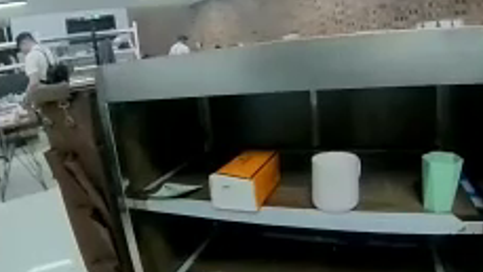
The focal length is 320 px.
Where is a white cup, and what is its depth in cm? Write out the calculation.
Position in the image: (334, 169)
Endpoints: (336, 152), (336, 211)
Size in the image = 211 − 152 = 59 px
Real size ≈ 10.5 cm
Depth = focal length × real size ÷ size in the image = 320 × 10.5 ÷ 59 = 56.9 cm
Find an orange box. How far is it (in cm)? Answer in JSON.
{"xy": [249, 178], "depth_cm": 56.7}
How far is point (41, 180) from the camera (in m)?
3.063
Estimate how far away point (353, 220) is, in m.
0.522
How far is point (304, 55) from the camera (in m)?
0.461
